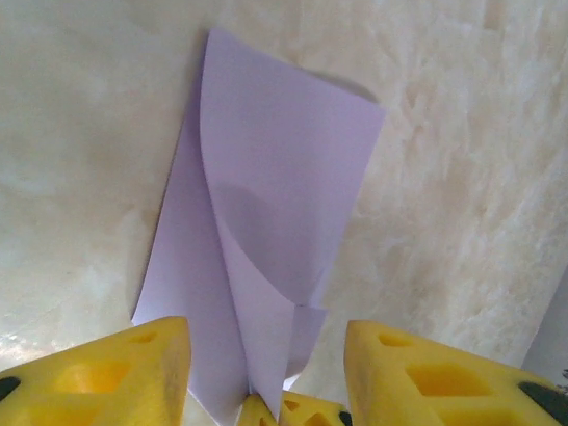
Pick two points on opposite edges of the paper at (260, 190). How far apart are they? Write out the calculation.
Real size: about 14.1 cm
Endpoints: (198, 402), (297, 69)
Size in pixels = sqrt((297 - 198)^2 + (402 - 69)^2) = 347 px
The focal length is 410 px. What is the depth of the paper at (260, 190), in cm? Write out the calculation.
Depth = focal length * real size / size in pixels = 410 * 14.1 / 347 = 16.7 cm
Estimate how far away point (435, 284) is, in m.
0.293
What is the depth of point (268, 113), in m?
0.151
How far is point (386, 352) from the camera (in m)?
0.073
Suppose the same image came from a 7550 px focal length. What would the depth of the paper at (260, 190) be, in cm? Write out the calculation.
Depth = focal length * real size / size in pixels = 7550 * 14.1 / 347 = 306.8 cm
